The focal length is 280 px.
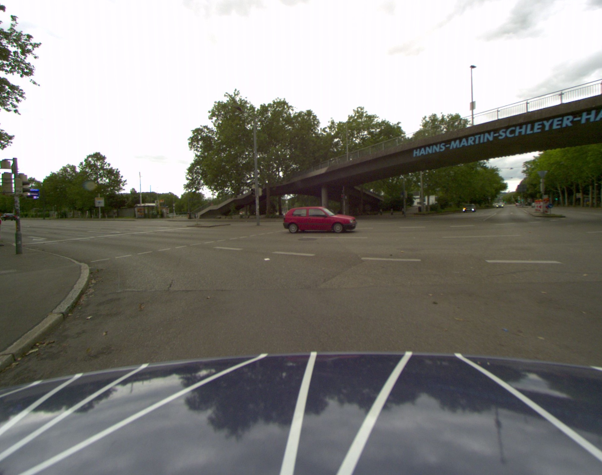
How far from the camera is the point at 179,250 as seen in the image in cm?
1139

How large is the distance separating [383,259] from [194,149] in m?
47.4

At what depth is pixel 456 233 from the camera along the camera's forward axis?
12.4 metres

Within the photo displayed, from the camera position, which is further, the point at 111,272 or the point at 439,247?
the point at 439,247

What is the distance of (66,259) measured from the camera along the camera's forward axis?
10.7m

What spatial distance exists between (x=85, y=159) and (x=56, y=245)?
59527 mm

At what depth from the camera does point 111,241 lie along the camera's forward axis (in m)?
15.7

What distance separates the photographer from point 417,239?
10.9 metres

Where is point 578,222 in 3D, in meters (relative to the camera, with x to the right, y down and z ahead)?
(16.22, -0.87, 15.54)

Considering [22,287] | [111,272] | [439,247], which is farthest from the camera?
[439,247]

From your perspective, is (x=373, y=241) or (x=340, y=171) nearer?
(x=373, y=241)

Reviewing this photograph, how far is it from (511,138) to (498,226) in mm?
7002

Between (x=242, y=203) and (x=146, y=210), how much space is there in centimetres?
2316

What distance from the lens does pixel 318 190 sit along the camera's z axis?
1729 inches

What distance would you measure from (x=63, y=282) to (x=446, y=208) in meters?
53.8

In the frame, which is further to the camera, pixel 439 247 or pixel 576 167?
pixel 576 167

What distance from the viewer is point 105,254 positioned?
37.4 feet

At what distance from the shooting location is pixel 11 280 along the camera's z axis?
7.16m

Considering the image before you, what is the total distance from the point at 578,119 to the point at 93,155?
253 feet

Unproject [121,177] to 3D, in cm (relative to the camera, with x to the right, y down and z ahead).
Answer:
(-4044, -1392, 6501)

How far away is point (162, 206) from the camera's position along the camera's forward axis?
5758 centimetres

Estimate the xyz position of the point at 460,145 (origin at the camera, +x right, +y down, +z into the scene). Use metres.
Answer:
(11.45, -6.61, 19.02)

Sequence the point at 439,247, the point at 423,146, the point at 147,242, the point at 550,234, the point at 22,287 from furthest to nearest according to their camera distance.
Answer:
the point at 423,146
the point at 147,242
the point at 550,234
the point at 439,247
the point at 22,287
